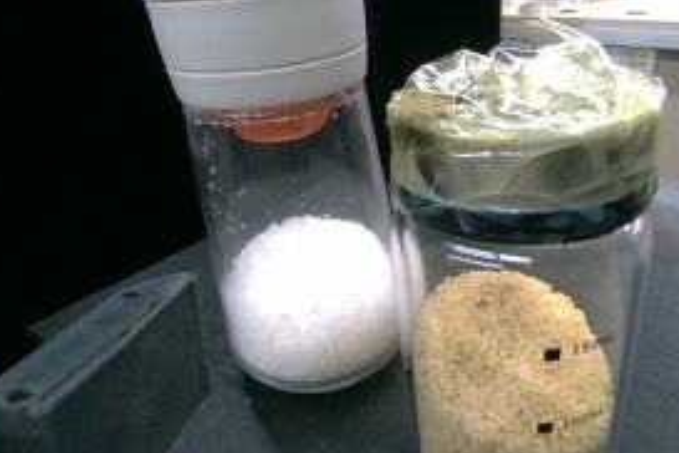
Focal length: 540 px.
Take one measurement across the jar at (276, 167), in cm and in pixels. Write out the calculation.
True size ~ 5.4 cm
Endpoints: (197, 178), (377, 155)
Size in pixels = sqrt((377 - 197)**2 + (178 - 155)**2) = 181 px
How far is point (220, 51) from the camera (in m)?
0.131
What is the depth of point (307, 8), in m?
0.131
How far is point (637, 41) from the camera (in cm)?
139.9
